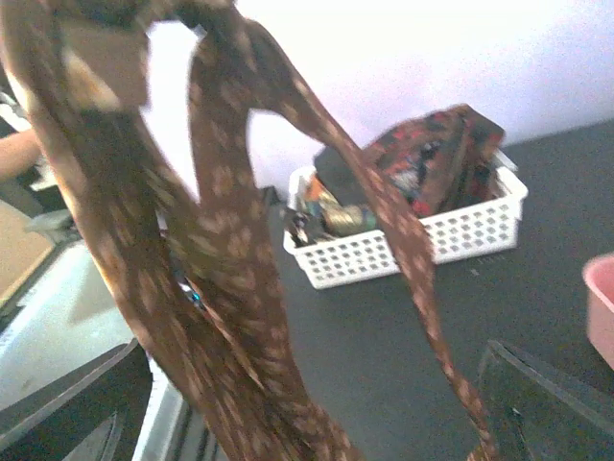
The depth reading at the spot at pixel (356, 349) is 0.44 m.
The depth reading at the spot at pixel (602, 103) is 0.68 m.
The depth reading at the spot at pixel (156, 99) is 0.71 m.
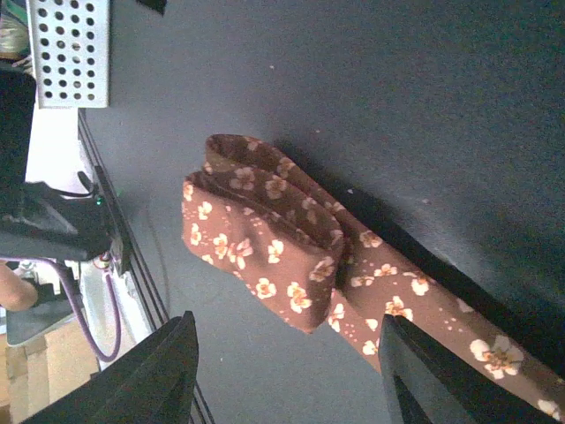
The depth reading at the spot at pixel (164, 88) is 0.30 m.
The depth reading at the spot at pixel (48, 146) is 0.71 m.
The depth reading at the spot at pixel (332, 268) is 0.12 m.
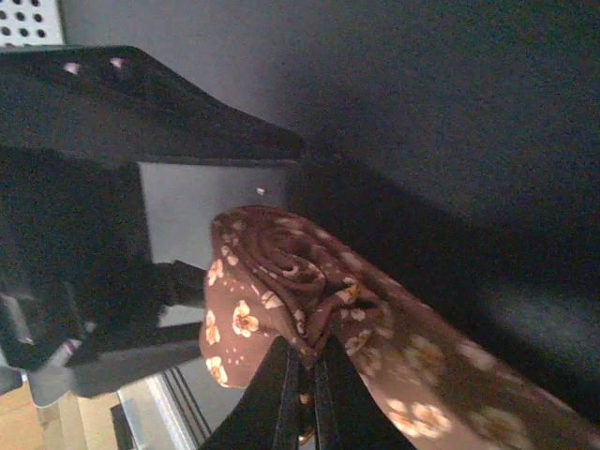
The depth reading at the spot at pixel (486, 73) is 0.08 m.
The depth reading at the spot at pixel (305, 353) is 0.08 m.
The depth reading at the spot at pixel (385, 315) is 0.10 m.
